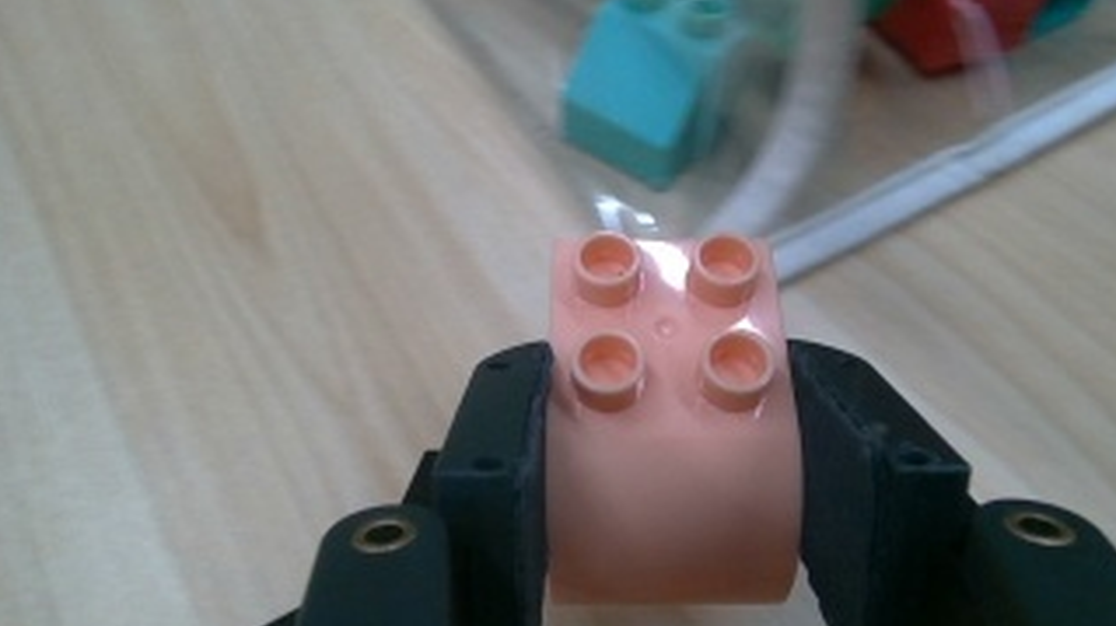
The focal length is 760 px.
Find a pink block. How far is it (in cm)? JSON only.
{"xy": [673, 438], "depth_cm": 8.1}
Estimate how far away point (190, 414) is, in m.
0.146
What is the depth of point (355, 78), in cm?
20.4
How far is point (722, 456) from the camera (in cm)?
8.1
